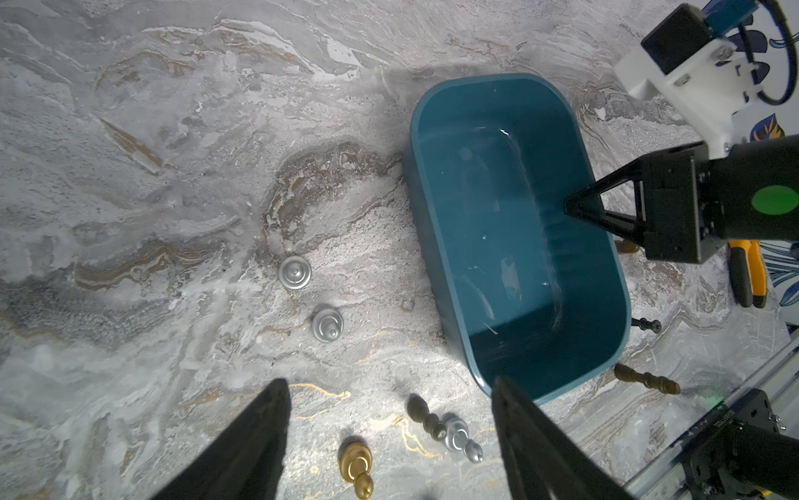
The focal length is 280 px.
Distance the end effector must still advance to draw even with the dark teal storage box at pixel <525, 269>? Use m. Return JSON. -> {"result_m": 0.185}
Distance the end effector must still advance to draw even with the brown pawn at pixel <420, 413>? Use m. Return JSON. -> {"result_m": 0.078}
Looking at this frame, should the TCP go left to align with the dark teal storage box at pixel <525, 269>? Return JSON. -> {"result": false}
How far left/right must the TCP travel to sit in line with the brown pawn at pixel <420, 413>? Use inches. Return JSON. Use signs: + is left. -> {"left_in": -0.8}
